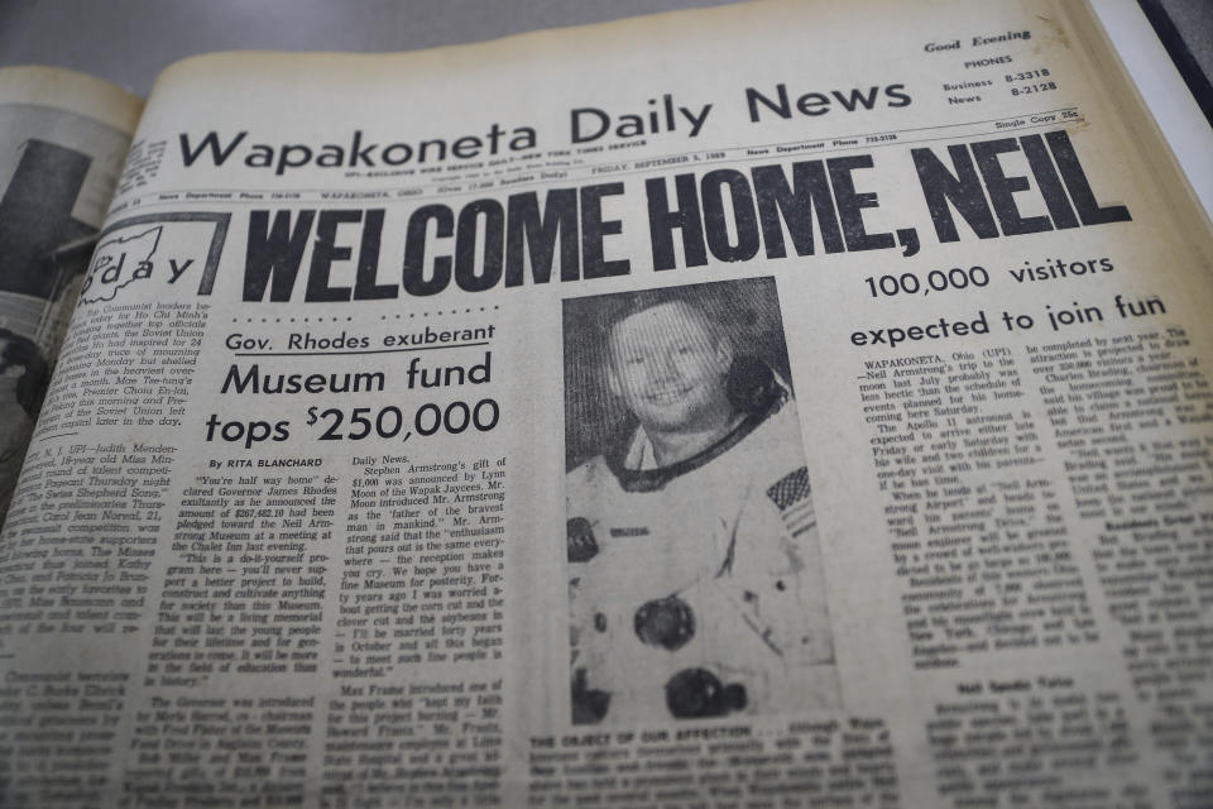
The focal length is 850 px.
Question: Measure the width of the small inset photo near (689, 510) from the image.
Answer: ~2.8 inches

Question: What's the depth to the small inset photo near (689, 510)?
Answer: ~9.6 inches

